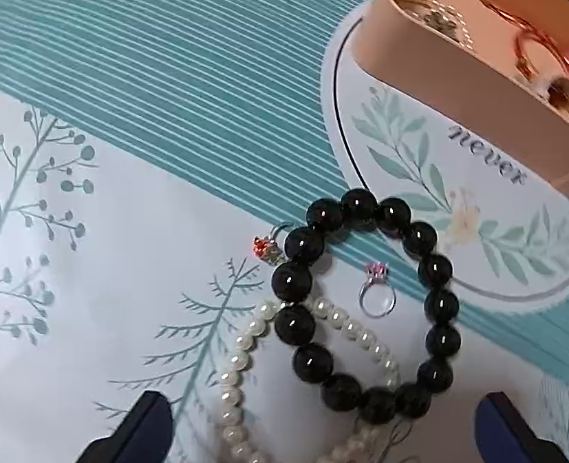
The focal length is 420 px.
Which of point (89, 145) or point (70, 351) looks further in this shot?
point (89, 145)

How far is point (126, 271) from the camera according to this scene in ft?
0.508

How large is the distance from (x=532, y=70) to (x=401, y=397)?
229mm

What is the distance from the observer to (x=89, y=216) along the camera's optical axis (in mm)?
157

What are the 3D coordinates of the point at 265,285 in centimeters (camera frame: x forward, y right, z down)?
(16.5, -0.8, 2.1)

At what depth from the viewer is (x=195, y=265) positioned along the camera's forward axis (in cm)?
16.1

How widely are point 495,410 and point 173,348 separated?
0.373 feet

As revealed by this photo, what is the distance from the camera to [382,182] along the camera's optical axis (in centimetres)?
18.8

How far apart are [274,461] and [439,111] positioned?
0.184 meters

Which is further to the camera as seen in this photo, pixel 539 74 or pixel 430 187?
pixel 539 74

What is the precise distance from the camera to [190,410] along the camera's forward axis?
0.481 feet

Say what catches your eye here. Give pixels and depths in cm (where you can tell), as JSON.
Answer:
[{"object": "pink tray", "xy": [466, 93], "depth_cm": 18.5}, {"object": "pearl bracelet", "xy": [253, 403]}, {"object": "tablecloth-covered table", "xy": [60, 45], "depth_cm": 17.3}]

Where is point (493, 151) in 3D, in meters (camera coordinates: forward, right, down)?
(0.209, 0.112, -0.046)

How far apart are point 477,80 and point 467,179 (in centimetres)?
5.2

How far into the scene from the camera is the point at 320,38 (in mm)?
203

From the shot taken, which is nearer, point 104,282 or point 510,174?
point 104,282

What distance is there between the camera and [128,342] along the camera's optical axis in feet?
0.487

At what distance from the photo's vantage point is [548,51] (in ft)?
0.812
